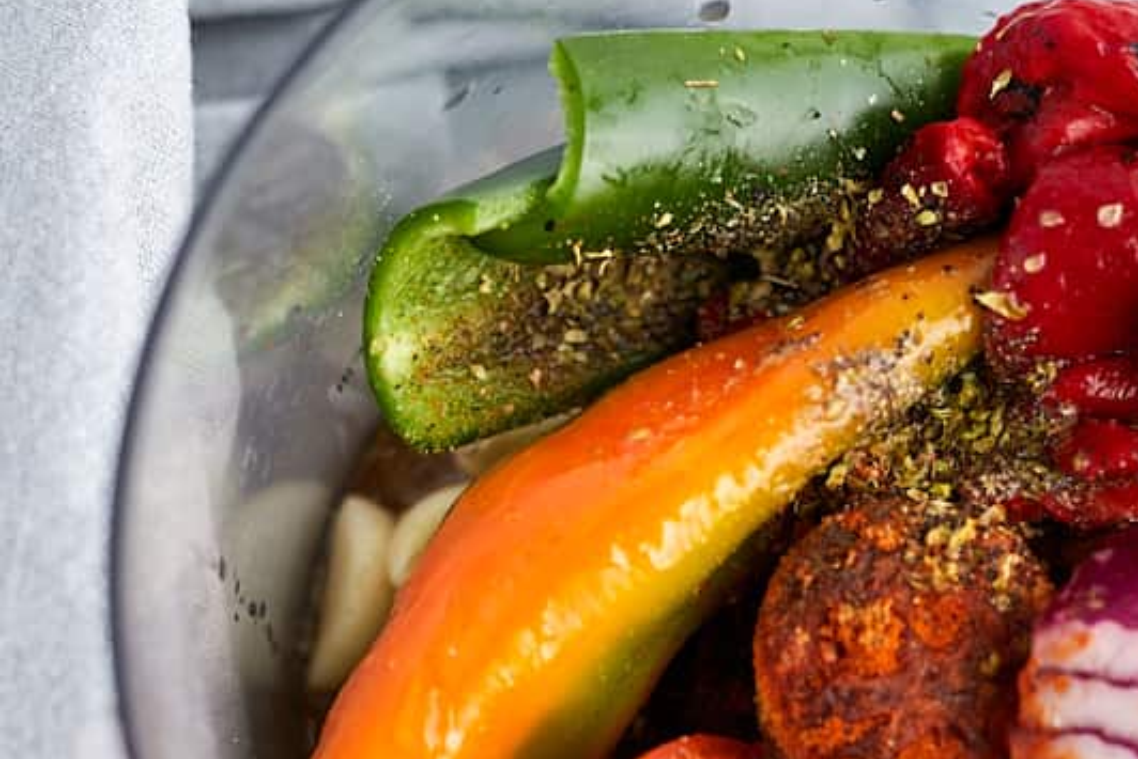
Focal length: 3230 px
The physical width of the green pepper slice located at <642, 197> comes out to 3.6 cm.
The overall length of the green pepper slice located at <642, 197> works out to 7.8 cm.
The green pepper slice located at <642, 197> has a depth from the camera of 36.2 cm.
